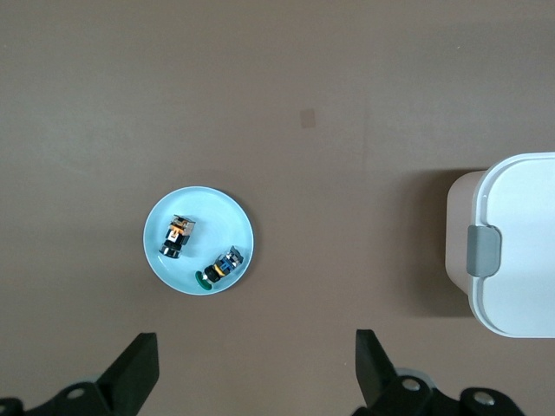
Estimate the physical length of the grey clip at x=484, y=251 from the picture. (in cm) Answer: 6.5 cm
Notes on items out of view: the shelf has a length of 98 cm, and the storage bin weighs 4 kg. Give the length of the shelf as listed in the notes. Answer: 98 cm
Width of the blue plate at x=195, y=209 please. (in cm) Answer: 18.7 cm
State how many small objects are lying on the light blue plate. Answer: There are two small objects on the plate.
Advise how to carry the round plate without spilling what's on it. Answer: Keep it level and move slowly.
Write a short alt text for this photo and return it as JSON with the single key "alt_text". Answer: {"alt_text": "A light blue plate holding small dark objects and a white lidded container on a brown surface, with black gripper parts at the bottom edge"}
